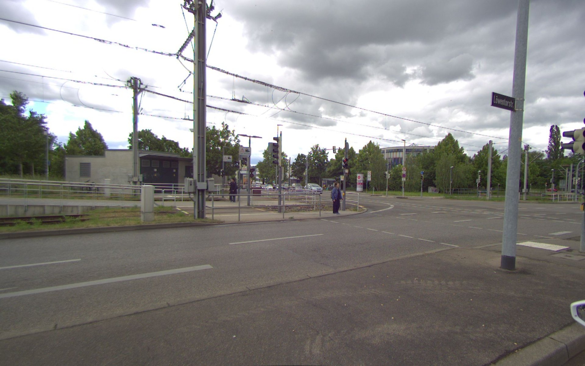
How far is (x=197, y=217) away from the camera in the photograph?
10.7 metres

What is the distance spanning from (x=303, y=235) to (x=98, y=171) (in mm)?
26953

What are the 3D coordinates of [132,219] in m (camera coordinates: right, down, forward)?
(-5.27, 1.08, 9.76)

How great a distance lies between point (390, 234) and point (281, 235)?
3.19 metres

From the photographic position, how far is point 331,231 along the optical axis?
911 cm

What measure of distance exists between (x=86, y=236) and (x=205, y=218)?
3603 millimetres

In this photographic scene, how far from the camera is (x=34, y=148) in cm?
2497

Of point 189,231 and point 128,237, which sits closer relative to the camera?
point 128,237

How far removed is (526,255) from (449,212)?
34.1ft

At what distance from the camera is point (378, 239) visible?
7.97 metres

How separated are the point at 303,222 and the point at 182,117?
1463cm

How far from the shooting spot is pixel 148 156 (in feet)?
90.8

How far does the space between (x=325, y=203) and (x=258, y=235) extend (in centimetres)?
1259

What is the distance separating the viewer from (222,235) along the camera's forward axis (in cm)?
834

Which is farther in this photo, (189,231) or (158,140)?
(158,140)

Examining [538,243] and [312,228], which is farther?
[312,228]

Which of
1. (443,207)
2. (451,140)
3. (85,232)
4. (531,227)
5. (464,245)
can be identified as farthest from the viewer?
(451,140)

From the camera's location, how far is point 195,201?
36.4ft

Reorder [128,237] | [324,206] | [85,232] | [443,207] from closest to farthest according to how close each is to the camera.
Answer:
1. [128,237]
2. [85,232]
3. [324,206]
4. [443,207]

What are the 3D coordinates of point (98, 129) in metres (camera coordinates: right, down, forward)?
(-27.32, -7.39, 41.77)

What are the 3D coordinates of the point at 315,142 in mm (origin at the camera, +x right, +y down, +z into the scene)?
(5446, -10590, 77102)

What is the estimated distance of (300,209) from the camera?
52.4 feet

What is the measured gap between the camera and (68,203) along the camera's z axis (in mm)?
13680
